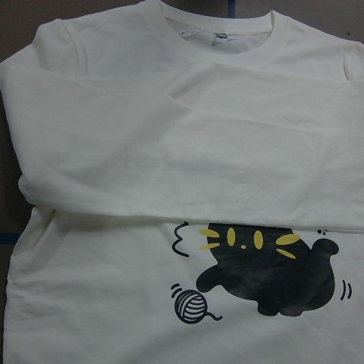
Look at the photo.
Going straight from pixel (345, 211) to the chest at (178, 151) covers 8.2 inches.
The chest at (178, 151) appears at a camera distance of 15.4 inches.
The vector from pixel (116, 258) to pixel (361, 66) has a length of 17.1 inches.
